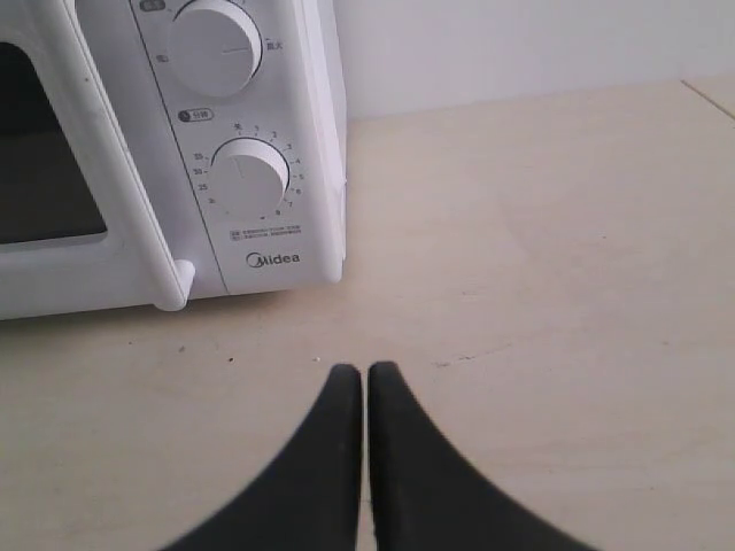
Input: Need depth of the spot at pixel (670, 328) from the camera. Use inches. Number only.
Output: 13.9
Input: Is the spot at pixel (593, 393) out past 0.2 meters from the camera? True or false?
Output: true
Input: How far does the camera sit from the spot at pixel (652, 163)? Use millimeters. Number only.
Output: 516
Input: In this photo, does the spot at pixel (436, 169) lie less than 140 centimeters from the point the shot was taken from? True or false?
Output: true
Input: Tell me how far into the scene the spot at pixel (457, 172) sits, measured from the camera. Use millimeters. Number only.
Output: 546
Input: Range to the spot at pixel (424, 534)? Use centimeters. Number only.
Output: 6.0
